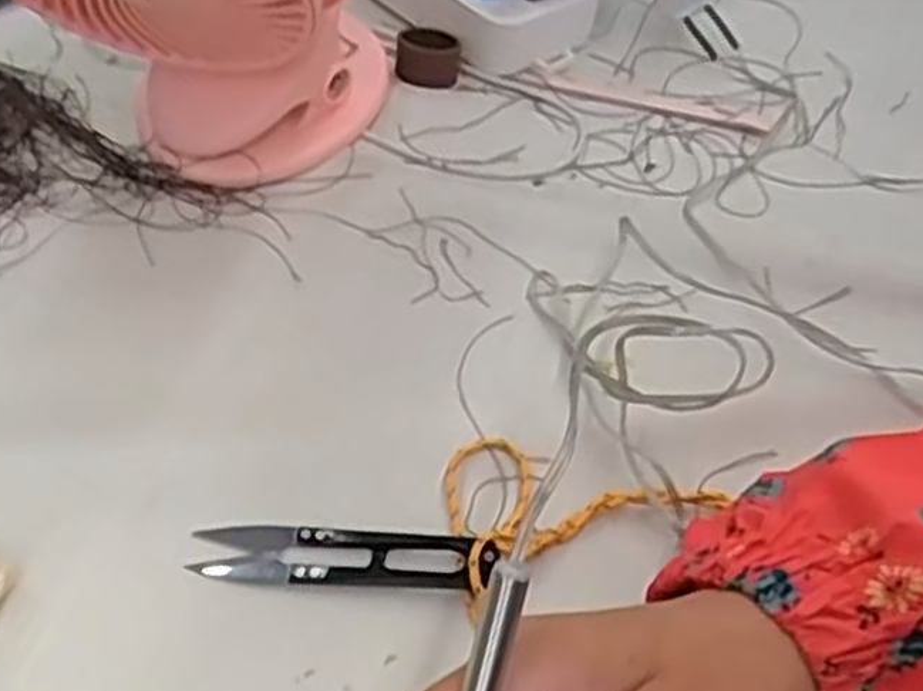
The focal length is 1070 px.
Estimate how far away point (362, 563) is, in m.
0.353
